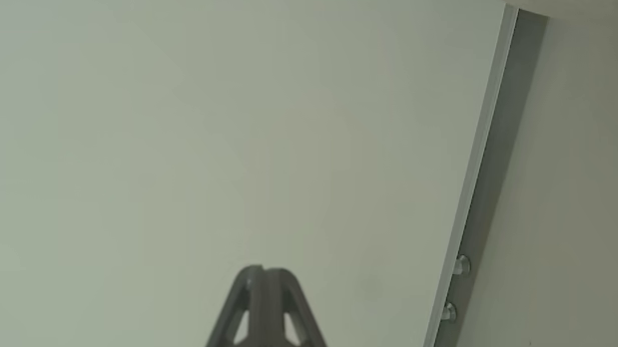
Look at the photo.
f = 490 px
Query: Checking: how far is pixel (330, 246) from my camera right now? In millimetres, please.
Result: 796 millimetres
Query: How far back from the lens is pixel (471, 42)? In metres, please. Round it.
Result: 0.73 metres
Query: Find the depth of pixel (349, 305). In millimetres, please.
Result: 839 millimetres
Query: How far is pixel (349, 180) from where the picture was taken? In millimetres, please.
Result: 767 millimetres
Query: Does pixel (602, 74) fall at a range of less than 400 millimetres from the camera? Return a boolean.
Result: false
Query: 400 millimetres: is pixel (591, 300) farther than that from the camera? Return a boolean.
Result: true
